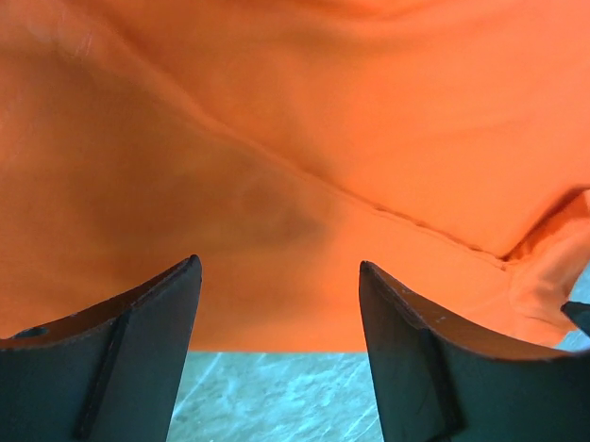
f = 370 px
Depth to the spot at <416, 173>, please. Roughly is fine.
About 22 cm.
Depth estimate for the spot at <113, 199>, please. Roughly is fine.
About 14 cm.
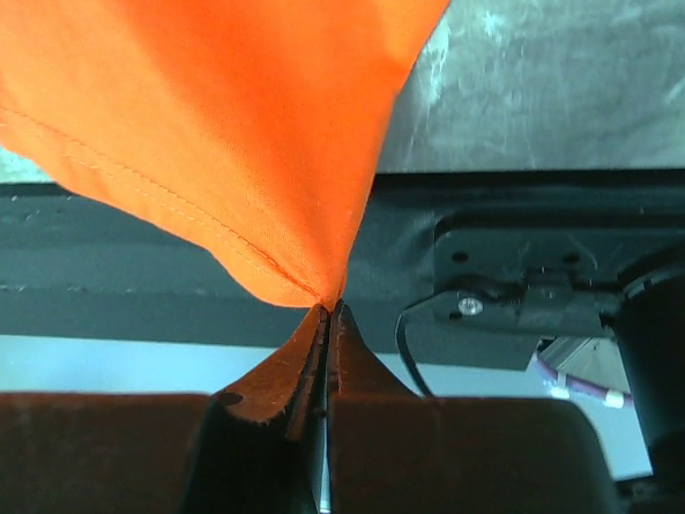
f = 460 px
Depth to the spot at <41, 10>, please. Roughly is fine.
About 13 cm.
Depth estimate for the spot at <58, 67>, please. Roughly is fine.
About 15 cm.
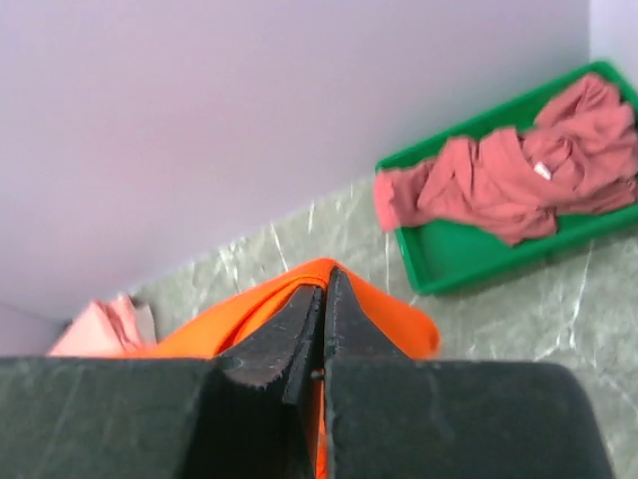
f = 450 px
Depth to the spot at <587, 464>, please. Roughly is fine.
About 3 cm.
Depth estimate for the spot at <111, 10>, please. Roughly is fine.
About 51 cm.
